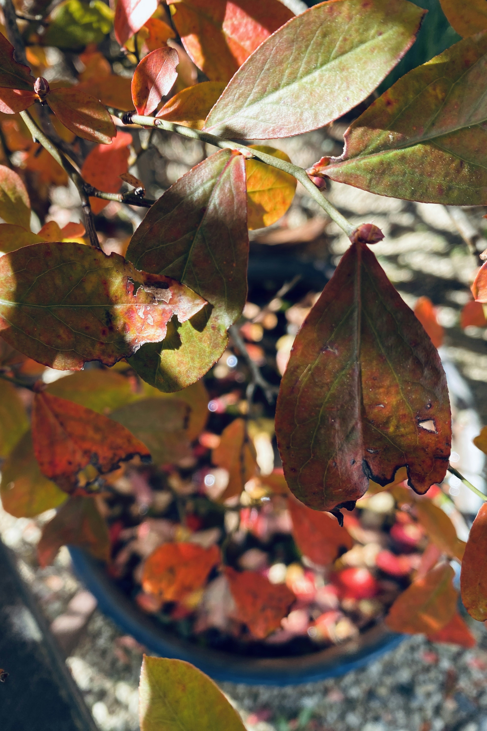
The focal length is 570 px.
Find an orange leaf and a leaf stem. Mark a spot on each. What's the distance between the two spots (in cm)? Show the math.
Orange leaf: pixel (77, 439), depth ≈ 20.3 cm
Leaf stem: pixel (247, 153), depth ≈ 13.6 cm
Gap in the image plane ≈ 9.7 cm
Depth gap = 20.3 − 13.6 = 6.7 cm
Distance = √(gap in the image plane² + depth gap²) = √(9.7² + 6.7²) = 11.8 cm
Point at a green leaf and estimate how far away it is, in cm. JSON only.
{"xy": [361, 392], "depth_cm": 13.6}
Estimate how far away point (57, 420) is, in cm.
20.5
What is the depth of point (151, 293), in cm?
13.4
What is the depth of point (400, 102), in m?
0.133
